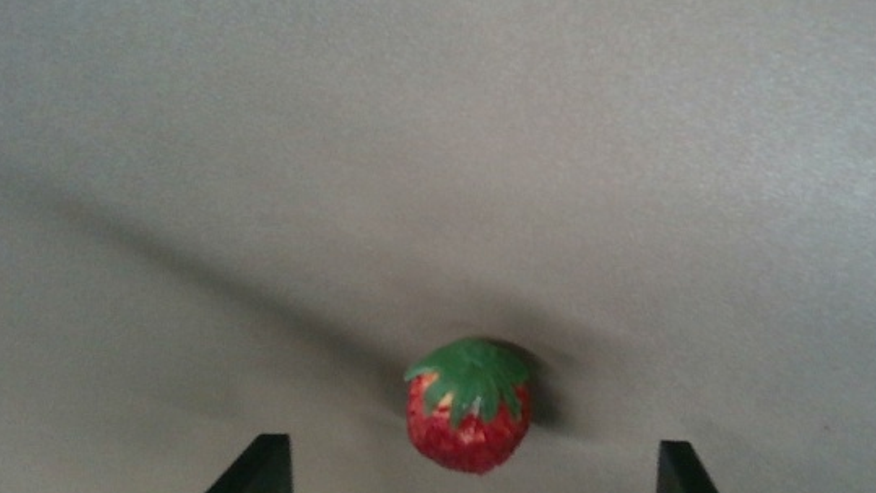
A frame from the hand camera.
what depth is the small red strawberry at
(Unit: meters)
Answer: 0.147 m
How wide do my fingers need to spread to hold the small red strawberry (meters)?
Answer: 0.030 m
